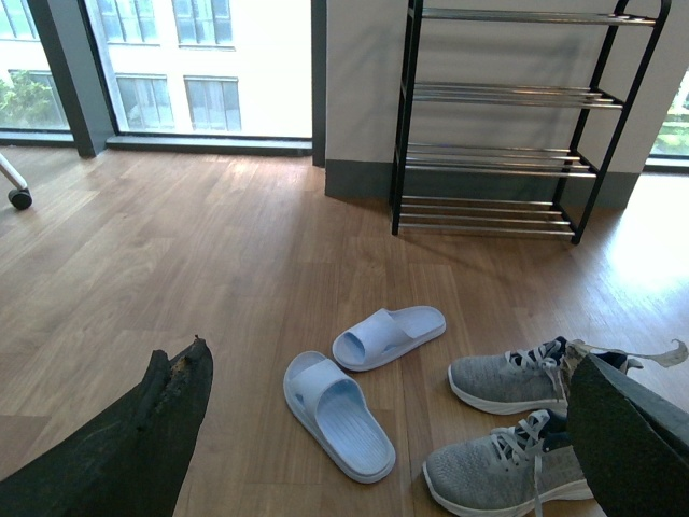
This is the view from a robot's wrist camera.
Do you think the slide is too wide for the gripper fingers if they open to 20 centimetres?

No.

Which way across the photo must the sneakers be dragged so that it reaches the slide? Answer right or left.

left

